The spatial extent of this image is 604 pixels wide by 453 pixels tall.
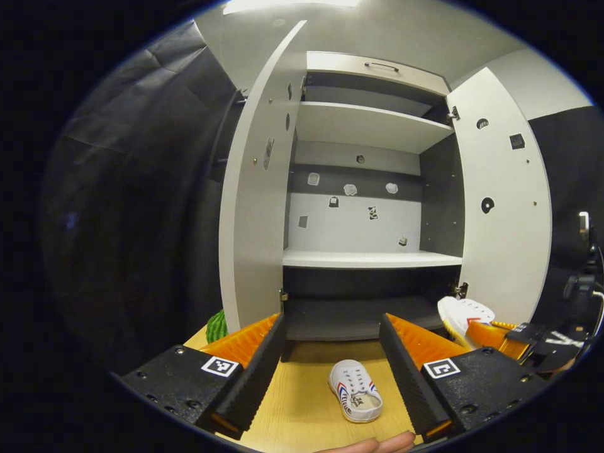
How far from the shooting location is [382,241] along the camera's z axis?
26.56 inches

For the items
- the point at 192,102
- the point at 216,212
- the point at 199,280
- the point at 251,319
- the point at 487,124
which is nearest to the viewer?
the point at 251,319

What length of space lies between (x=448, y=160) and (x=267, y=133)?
55.2 centimetres

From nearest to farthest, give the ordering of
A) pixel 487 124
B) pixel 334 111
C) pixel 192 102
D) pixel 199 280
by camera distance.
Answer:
pixel 487 124
pixel 334 111
pixel 192 102
pixel 199 280

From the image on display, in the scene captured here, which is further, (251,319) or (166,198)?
(166,198)

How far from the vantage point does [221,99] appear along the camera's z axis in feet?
2.486

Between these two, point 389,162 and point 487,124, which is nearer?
point 487,124

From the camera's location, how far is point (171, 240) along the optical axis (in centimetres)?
62.4

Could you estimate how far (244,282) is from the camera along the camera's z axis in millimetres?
183

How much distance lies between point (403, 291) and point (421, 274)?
110 millimetres

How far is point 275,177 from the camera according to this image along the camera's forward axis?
301 mm

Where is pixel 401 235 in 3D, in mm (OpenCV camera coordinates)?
(364, 38, 670)

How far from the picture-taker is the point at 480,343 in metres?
0.100

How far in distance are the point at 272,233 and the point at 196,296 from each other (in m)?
0.704

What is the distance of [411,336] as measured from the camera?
0.097 meters

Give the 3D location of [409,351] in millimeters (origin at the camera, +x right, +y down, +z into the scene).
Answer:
(57, 82, 81)

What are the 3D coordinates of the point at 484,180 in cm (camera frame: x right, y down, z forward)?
(41.3, -12.6, 30.7)

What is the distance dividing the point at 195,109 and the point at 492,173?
3.299ft

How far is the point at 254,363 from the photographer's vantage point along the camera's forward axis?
0.264 feet

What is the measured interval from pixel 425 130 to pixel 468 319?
59.4cm

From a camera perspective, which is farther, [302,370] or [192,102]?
[192,102]

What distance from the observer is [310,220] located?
27.07 inches

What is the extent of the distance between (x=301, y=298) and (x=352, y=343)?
0.810ft
